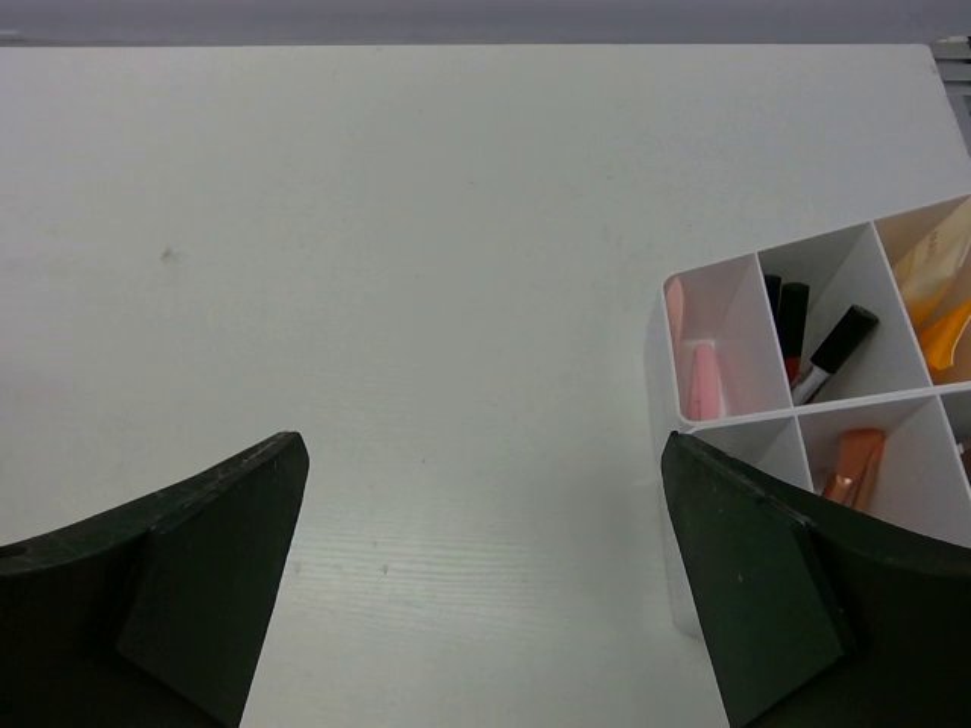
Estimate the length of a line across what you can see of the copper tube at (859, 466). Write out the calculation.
Real span ≈ 1.9 cm
Endpoints: (838, 460), (877, 472)
Span in pixels = √((877 - 838)² + (472 - 460)²) = 41 px
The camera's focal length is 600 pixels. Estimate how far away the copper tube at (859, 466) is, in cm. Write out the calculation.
Distance from the camera = focal length · real span / span in pixels = 600 · 1.9 / 41 = 27.8 cm
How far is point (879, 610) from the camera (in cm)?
6.6
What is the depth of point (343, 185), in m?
0.486
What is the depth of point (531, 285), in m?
0.426
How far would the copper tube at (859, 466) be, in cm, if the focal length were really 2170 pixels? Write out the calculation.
Distance from the camera = focal length · real span / span in pixels = 2170 · 1.9 / 41 = 100.6 cm
